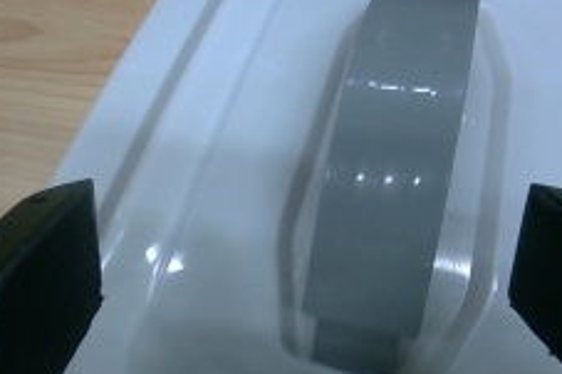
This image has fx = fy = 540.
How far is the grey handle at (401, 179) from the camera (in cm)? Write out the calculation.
Actual size ~ 2.4 cm
Edge pixels: (327, 166), (446, 188)
Apparent size = sqrt((446 - 327)**2 + (188 - 166)**2) = 121 px
Distance from the camera = focal length * actual size / apparent size = 540 * 2.4 / 121 = 10.7 cm
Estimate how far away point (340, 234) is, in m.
0.107
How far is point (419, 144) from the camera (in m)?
0.107
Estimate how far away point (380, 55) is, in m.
0.116
